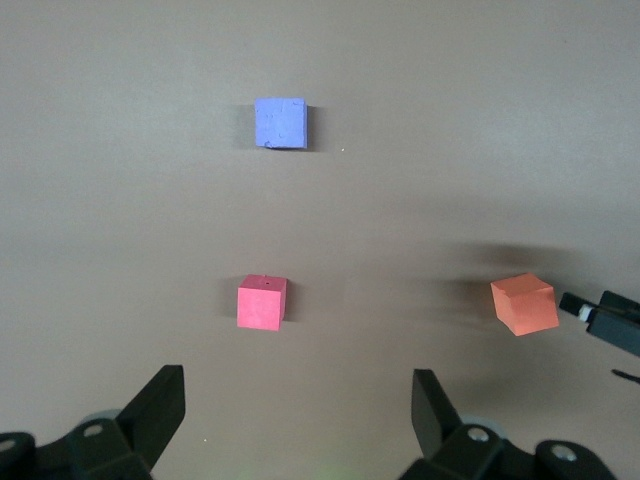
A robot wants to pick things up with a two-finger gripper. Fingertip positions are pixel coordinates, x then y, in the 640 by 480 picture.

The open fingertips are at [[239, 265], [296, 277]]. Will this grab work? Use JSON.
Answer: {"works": false, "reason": "slips"}

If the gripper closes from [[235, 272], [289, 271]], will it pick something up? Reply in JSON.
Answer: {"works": false, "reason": "slips"}

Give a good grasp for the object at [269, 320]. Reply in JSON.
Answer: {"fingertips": [[235, 298], [290, 302]]}

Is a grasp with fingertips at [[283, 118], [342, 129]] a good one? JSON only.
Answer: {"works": false, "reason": "finger_hits_object"}

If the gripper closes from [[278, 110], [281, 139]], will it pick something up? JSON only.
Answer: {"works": false, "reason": "too_narrow"}

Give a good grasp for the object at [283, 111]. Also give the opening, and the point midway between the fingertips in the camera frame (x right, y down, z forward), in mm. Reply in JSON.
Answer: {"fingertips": [[252, 125], [314, 125]], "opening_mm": 81, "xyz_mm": [-53, -158, 513]}

